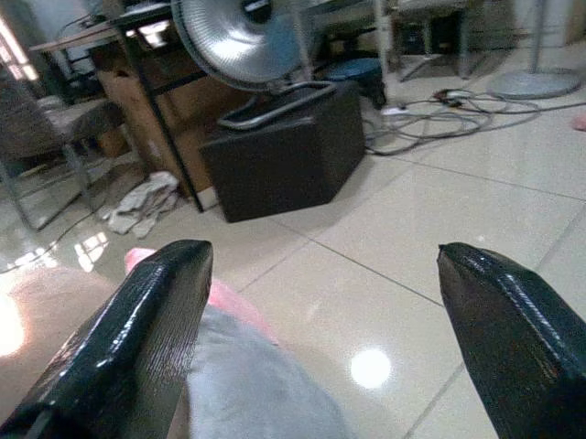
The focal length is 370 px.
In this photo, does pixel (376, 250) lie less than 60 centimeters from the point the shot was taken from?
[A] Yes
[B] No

B

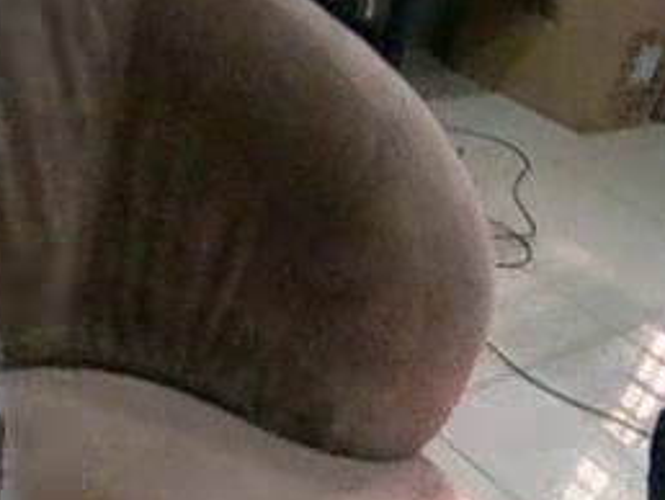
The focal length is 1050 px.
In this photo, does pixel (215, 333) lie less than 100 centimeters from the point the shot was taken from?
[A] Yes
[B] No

A

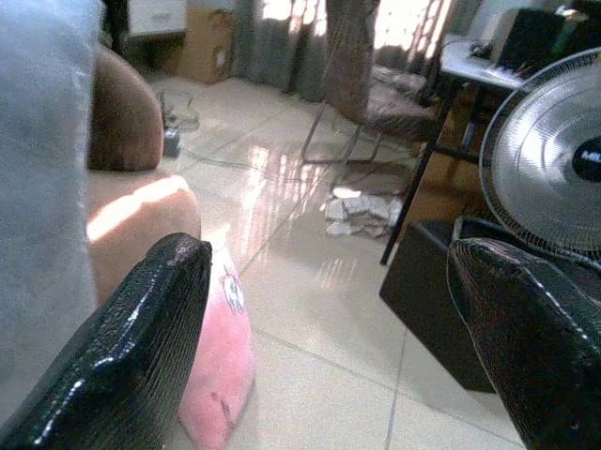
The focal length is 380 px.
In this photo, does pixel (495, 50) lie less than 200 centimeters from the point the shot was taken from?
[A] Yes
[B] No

A

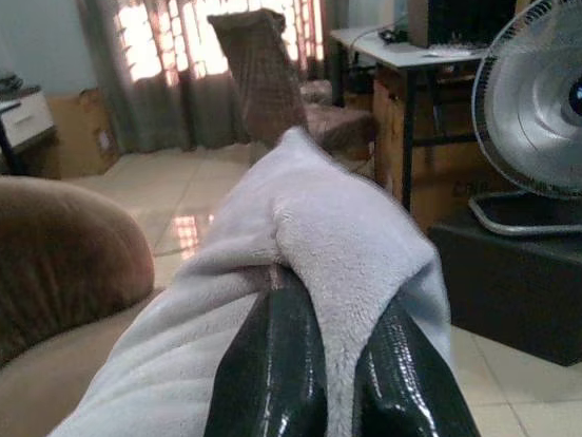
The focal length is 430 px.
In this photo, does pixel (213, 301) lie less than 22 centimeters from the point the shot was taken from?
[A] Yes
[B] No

A

